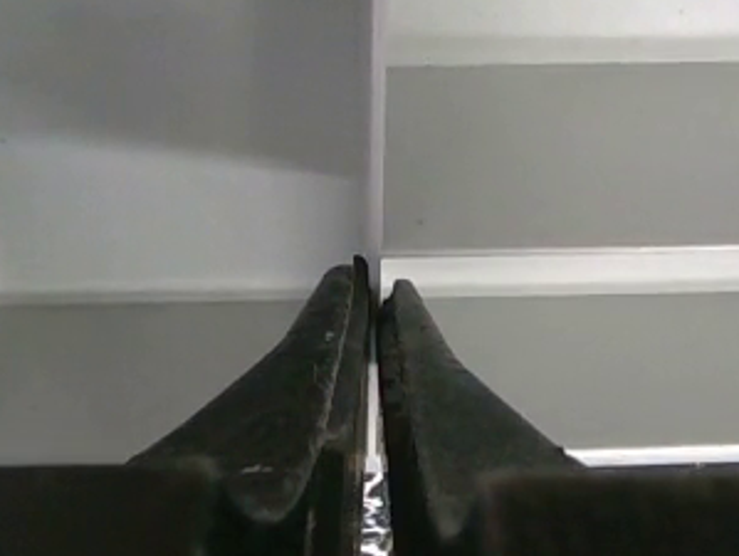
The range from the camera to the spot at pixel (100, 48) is 152mm.
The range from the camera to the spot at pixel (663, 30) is 153mm.
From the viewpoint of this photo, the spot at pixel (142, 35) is 150mm away.
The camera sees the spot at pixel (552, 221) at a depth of 146mm.
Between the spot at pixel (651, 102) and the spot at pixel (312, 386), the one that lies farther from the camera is the spot at pixel (651, 102).
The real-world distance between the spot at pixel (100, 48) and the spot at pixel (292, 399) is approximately 83mm.
